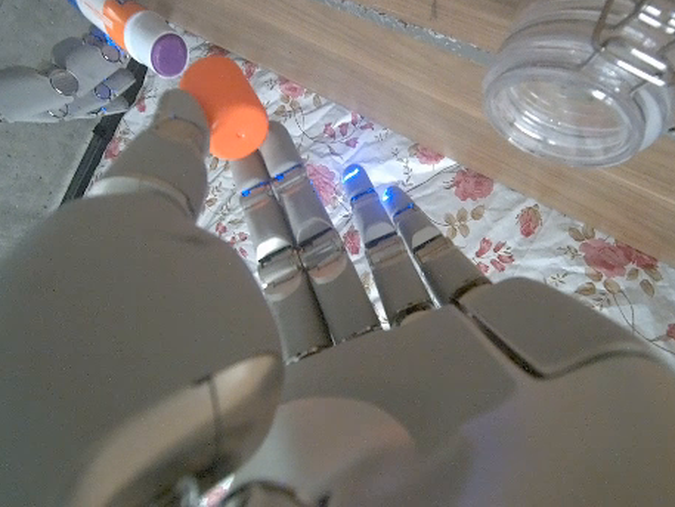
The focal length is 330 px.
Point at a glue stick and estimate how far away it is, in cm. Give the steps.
Pixel: (142, 34)
Opposite edges: (110, 39), (137, 3)
Size in the image = √((137 - 110)² + (39 - 3)²) = 45 px
Physical size ≈ 2.4 cm
Distance from the camera = focal length · physical size / size in the image = 330 · 2.4 / 45 = 17.6 cm
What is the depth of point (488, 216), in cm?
50.7
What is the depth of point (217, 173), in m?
0.65
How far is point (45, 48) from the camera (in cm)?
67.0
